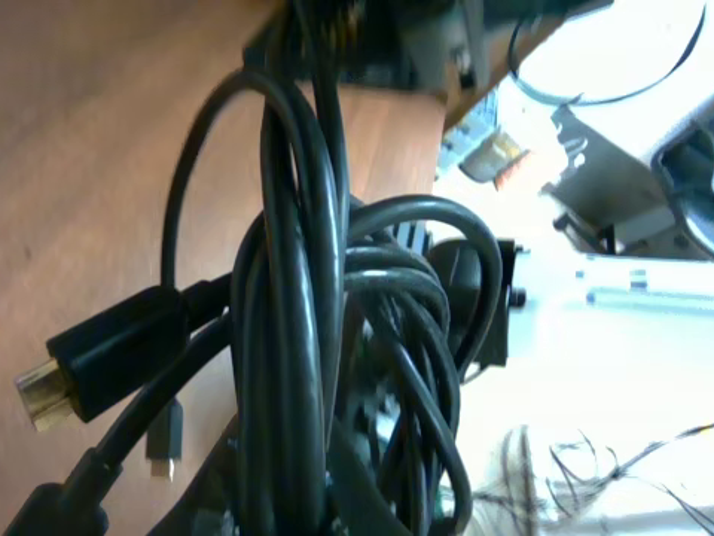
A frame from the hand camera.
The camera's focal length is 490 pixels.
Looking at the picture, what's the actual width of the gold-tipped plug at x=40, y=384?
1.0 cm
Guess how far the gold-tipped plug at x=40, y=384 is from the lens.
About 10.5 cm.
